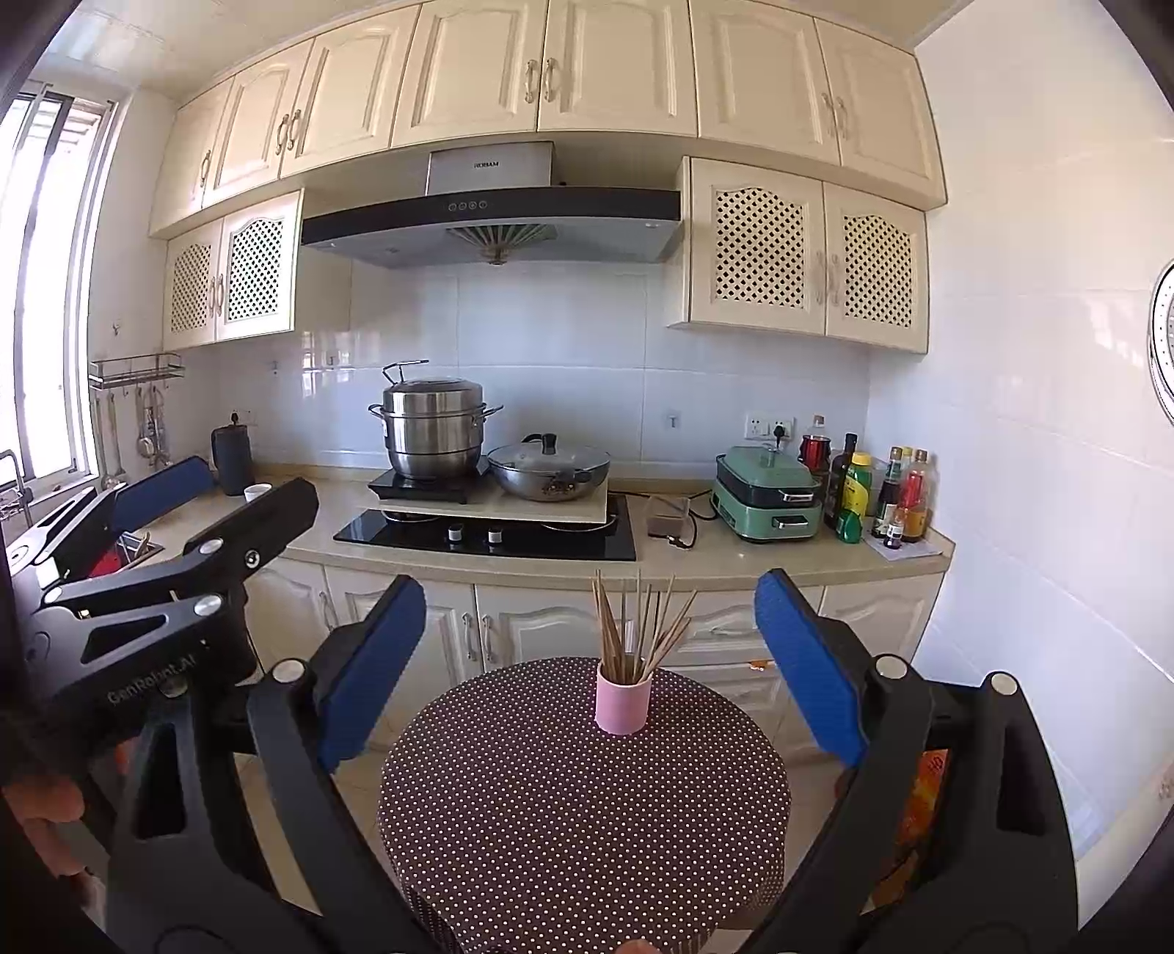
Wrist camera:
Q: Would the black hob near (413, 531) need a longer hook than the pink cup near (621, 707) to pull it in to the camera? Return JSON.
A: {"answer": "yes"}
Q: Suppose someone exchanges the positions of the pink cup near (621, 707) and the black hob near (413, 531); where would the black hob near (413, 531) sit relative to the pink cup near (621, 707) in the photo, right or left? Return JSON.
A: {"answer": "right"}
